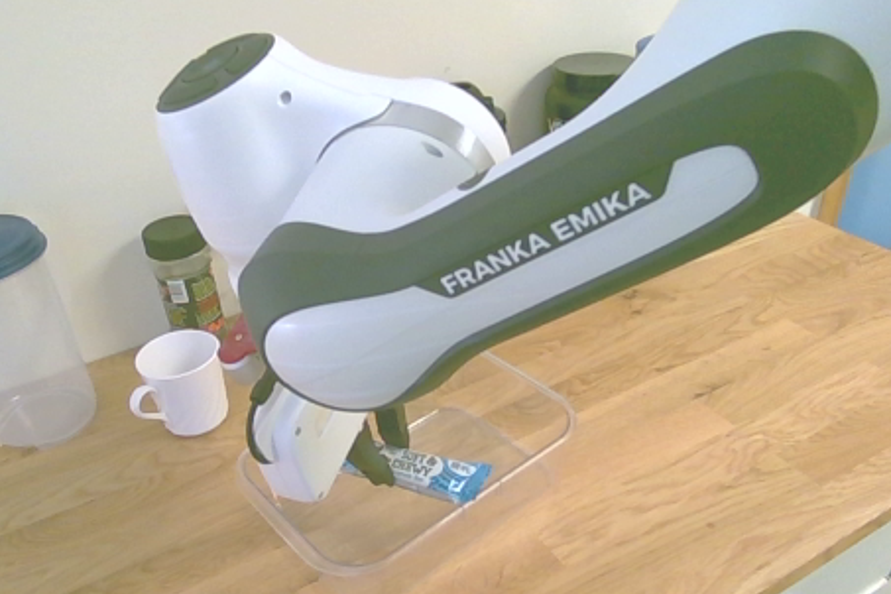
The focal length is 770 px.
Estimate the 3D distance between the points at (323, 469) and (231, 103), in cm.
23.5
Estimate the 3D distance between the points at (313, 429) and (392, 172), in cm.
20.0
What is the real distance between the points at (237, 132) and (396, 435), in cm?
31.2
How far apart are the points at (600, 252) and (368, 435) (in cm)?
32.4
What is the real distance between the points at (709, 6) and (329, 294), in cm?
16.3
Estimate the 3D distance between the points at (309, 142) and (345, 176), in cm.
5.2
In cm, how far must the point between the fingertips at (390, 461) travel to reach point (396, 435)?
2.5
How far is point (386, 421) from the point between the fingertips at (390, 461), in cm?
4.0
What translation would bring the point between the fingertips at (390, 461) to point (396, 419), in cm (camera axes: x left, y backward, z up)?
-0.5, 2.7, 3.6
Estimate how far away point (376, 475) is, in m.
0.610
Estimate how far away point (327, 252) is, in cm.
30.3
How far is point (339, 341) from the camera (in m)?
0.314
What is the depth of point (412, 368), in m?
0.323
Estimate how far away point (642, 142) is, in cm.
24.0
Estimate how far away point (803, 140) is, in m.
0.230
